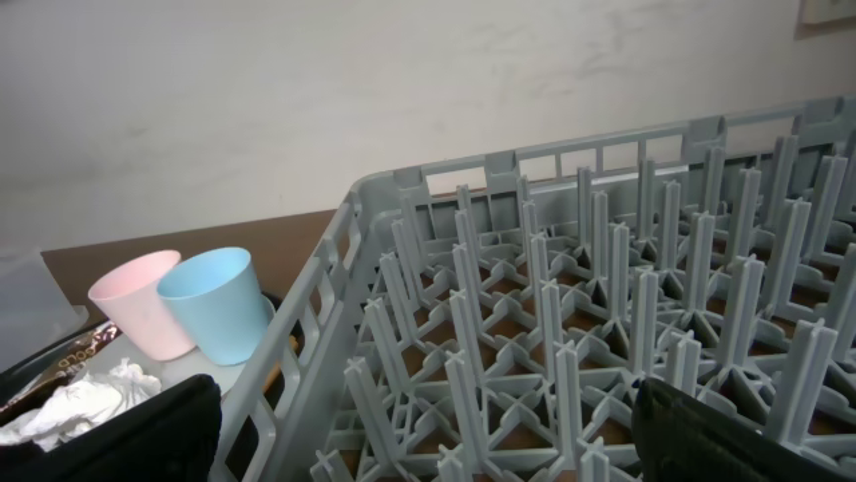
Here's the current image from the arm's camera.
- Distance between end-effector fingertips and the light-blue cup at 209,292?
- approx. 28.7 cm
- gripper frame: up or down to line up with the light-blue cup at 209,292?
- down
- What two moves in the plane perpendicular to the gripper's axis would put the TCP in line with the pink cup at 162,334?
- left by 23.6 cm, down by 16.6 cm
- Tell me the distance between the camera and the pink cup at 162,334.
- approx. 38.7 cm
